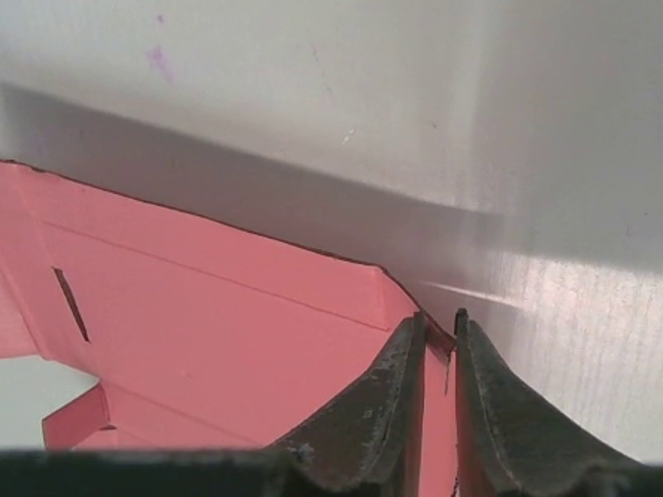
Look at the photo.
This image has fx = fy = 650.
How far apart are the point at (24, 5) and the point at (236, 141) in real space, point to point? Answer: Somewhere around 78 mm.
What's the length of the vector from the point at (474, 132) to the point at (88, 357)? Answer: About 180 mm apart.
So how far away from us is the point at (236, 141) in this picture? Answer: 191 mm or so.
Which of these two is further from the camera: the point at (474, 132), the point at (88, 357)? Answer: The point at (88, 357).
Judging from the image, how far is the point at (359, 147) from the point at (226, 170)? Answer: About 46 mm.
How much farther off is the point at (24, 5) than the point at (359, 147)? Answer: Around 39 mm deeper.
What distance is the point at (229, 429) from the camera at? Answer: I'd say 244 mm.
